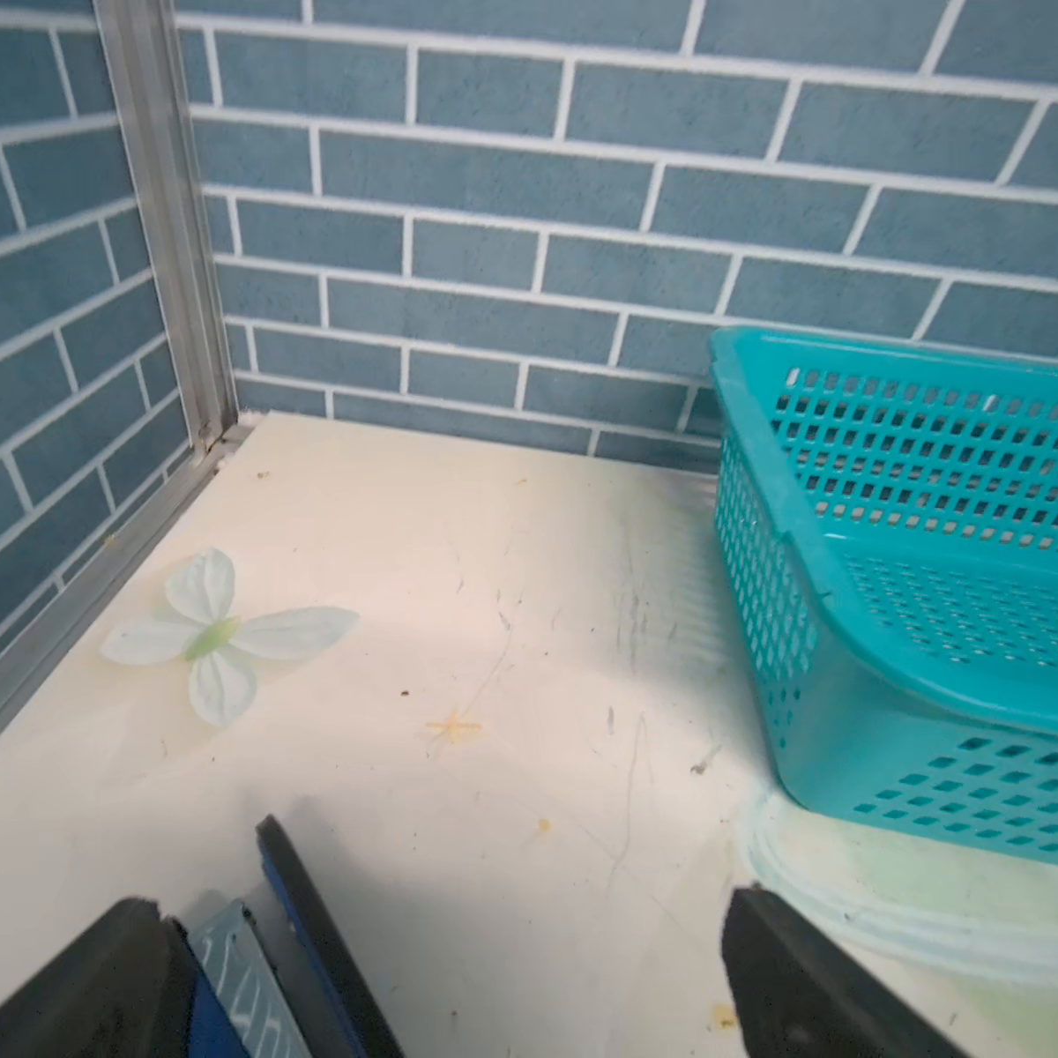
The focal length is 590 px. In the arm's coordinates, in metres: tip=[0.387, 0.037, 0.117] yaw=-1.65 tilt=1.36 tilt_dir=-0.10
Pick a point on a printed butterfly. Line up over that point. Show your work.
Printed butterfly: at (219, 638)
Spot straight below the gripper: below the image
Offset right in the image ≈ -0.099 m
Offset up in the image ≈ 0.162 m
Image right, in the arm's axes = (cos(yaw), sin(yaw)) = (cos(-1.65), sin(-1.65)) = (-0.079, -0.997)
Image up, in the arm's axes = (-sin(yaw), cos(yaw)) = (0.997, -0.079)
Move = offset right × image right + offset up × image up = -0.099 × (-0.079, -0.997) + 0.162 × (0.997, -0.079) = (0.169, 0.086) m
New position = tip + move = (0.387, 0.037) + (0.169, 0.086) = (0.556, 0.123) m
Length of the move = √(0.169² + 0.086²) = 0.190 m
Lined up before moving (within 0.02 m)? 0.190 ≥ 0.02, so no
